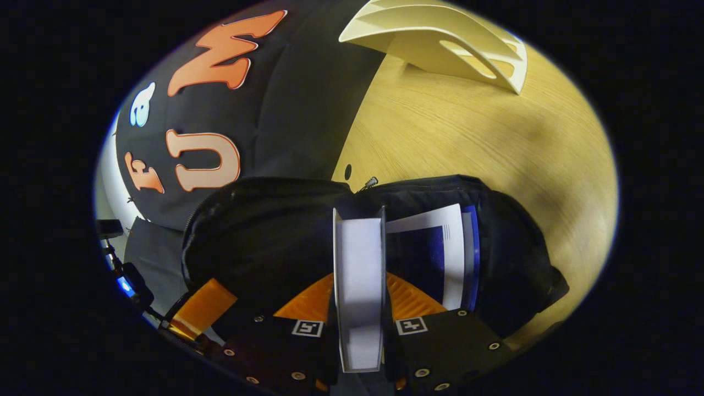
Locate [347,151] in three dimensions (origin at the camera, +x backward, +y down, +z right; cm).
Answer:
(-59.2, -20.3, -1.9)

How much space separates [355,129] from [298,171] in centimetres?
27.1

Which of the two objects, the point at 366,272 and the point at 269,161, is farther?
the point at 269,161

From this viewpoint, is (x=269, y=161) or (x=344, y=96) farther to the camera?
(x=269, y=161)

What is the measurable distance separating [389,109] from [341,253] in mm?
401

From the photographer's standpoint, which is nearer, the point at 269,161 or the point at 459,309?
the point at 459,309

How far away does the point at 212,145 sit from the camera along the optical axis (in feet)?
1.300

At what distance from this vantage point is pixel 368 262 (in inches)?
4.45

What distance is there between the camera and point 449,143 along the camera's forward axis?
223 millimetres

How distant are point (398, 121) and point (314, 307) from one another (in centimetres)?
38.8

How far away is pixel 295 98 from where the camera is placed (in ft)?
1.331

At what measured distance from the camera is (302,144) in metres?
0.549

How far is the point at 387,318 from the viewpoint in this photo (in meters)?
0.073

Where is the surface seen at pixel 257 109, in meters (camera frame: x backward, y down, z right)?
(-0.380, -0.304, -0.275)

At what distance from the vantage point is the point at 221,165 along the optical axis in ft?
1.538

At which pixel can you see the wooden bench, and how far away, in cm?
[467,143], 19.1 cm

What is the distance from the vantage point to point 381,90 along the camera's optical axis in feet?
1.298

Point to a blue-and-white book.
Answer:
[440,253]

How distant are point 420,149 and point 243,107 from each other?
1.570 feet
